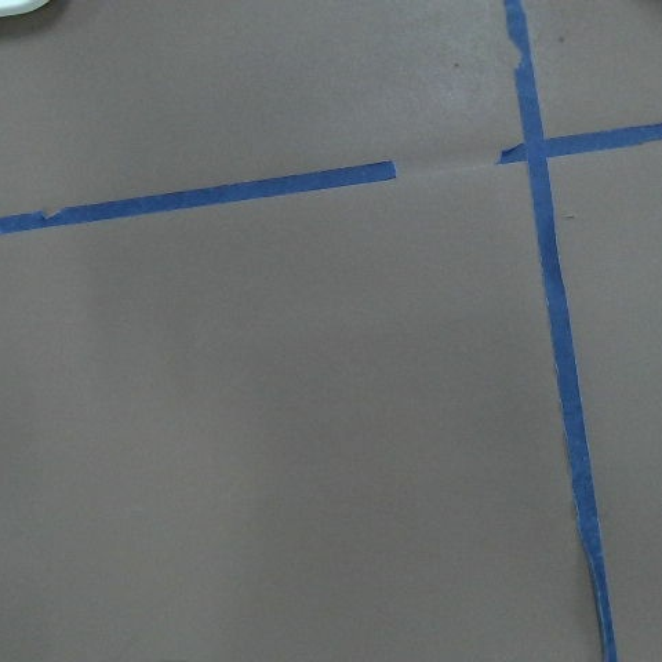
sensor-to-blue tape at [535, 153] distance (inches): 12.9
